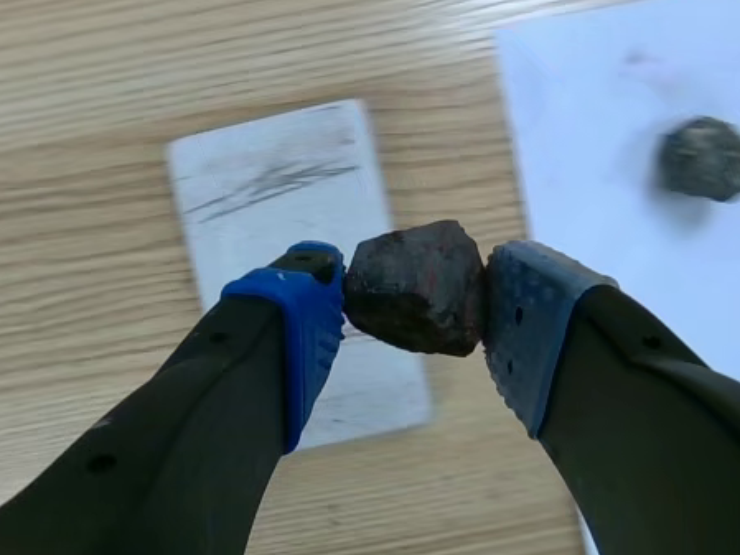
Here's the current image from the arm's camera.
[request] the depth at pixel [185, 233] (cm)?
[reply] 19.6
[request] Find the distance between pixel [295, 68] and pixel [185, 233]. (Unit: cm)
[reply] 6.3
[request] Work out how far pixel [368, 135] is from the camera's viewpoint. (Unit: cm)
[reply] 20.7
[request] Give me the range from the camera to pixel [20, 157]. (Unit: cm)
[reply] 21.0
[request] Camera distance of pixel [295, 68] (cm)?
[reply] 20.7
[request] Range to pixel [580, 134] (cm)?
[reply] 20.5
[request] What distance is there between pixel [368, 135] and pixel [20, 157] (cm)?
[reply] 11.4
